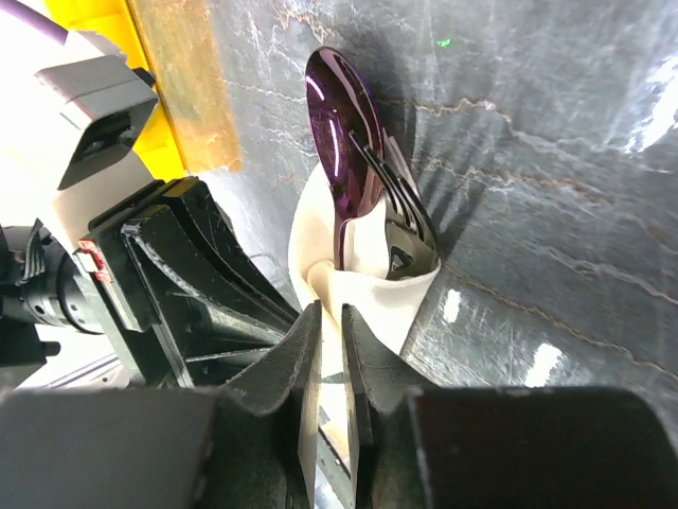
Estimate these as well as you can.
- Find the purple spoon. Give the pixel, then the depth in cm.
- <341, 148>, 12 centimetres
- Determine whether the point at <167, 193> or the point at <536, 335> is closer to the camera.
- the point at <536, 335>
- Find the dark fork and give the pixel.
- <408, 228>
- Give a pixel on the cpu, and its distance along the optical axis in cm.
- I can't see the cpu here.
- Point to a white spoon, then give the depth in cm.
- No white spoon in view, so I can't say.
